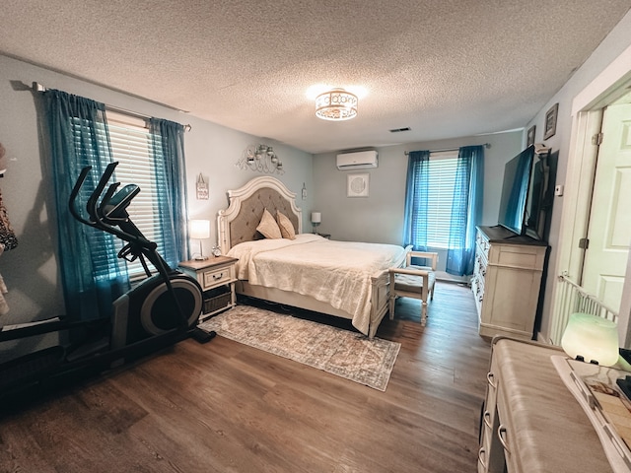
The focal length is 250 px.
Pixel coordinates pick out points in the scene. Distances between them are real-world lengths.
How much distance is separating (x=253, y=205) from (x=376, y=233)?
2524 millimetres

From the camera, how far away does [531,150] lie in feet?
8.09

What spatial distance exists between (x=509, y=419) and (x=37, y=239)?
3.24 m

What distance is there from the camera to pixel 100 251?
92.7 inches

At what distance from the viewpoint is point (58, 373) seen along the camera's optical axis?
1737 millimetres

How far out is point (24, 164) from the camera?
6.52 ft

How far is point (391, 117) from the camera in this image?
125 inches

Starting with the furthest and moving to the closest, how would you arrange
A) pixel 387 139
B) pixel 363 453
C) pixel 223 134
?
1. pixel 387 139
2. pixel 223 134
3. pixel 363 453

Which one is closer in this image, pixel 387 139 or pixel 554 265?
pixel 554 265

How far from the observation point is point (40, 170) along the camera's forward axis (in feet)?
6.79

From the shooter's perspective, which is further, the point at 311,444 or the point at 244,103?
the point at 244,103

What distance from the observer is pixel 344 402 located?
68.3 inches

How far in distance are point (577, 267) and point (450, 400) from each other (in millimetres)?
1519

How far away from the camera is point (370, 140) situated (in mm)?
4355

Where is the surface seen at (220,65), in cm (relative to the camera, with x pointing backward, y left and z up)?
(-197, 76, 137)

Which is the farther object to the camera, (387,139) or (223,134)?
(387,139)

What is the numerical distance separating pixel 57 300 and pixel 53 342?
0.39 meters

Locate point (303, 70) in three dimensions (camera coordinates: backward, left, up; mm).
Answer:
(-2041, 102, 1373)

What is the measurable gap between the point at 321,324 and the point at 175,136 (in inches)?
110

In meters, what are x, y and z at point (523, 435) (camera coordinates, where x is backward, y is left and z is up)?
(-0.63, -0.53, -0.50)

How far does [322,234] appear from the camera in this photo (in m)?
5.52

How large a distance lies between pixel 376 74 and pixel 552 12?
1090mm

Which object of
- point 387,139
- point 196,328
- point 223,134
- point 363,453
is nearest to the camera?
point 363,453
